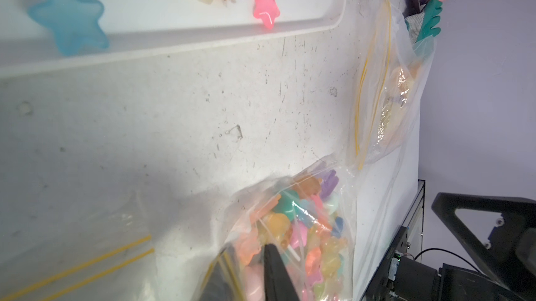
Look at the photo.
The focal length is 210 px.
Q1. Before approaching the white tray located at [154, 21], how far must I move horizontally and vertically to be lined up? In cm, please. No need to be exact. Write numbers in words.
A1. Left four centimetres / up nine centimetres.

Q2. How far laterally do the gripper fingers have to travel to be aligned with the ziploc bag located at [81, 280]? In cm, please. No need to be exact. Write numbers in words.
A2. Left seven centimetres.

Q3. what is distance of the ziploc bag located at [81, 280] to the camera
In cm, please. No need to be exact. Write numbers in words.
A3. Eight centimetres.

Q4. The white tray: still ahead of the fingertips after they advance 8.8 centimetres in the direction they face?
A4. No.

